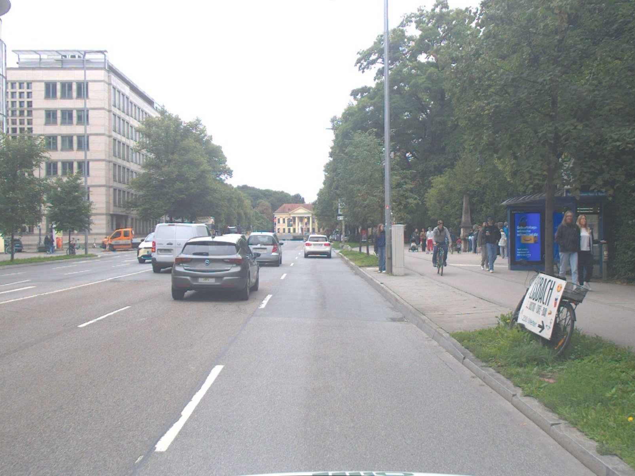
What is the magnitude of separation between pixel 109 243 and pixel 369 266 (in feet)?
155

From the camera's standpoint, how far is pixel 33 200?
36012 millimetres

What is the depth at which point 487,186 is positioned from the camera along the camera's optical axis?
47.4m

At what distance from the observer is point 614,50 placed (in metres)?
7.88

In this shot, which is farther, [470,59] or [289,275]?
[289,275]

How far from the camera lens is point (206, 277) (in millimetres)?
13910

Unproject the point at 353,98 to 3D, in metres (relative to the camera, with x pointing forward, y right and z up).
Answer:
(70.44, 4.00, 14.66)

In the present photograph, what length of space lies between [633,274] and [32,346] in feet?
49.6

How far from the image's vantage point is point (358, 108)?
66.0 meters

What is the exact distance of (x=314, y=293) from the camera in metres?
16.4

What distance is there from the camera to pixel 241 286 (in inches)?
559

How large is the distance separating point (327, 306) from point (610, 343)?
6.88 m

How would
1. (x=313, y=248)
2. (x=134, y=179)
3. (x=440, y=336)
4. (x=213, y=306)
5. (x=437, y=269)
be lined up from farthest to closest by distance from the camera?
(x=134, y=179) > (x=313, y=248) > (x=437, y=269) > (x=213, y=306) > (x=440, y=336)

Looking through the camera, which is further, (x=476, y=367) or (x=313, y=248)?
(x=313, y=248)

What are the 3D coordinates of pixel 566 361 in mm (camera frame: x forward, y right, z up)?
(7260, 2845, -1342)

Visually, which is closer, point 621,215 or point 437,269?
point 621,215

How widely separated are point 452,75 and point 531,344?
11.4 feet

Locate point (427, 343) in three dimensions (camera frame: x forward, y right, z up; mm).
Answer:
(9389, 1616, -1478)

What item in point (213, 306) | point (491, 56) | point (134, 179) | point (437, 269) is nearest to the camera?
point (491, 56)

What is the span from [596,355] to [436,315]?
13.1 feet

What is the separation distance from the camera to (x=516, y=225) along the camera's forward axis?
23.3 metres

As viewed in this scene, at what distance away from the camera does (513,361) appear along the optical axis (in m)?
7.22

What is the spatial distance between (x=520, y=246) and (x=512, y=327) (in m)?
15.9
